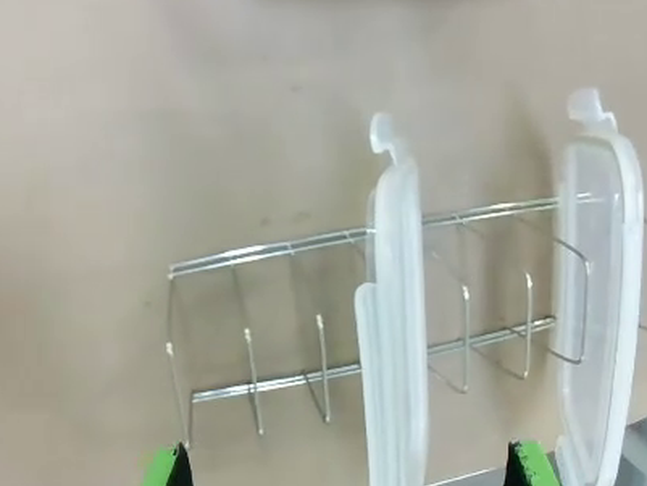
Query: I'd like to know which is nearer the camera: the rack seen at (278, 330) or point (60, 86).
Result: point (60, 86)
Query: What's the camera's distance to point (221, 76) in centimetres? Digits only.
Result: 33.0
Query: Report the depth value at point (92, 415). Report lengths in centimetres. Digits only.
Result: 35.6
Query: distance camera point (260, 252)
Report lengths in centimetres. Digits only.
Result: 35.5
Query: camera to point (137, 186) distance pls
Report lengths in centimetres. Digits only.
Result: 33.4
Query: How far does the camera sit from point (381, 97) in centimetres? Digits only.
Result: 35.1
Query: i need the depth for point (60, 278)
Report lengths in centimetres. Digits only.
Result: 33.6
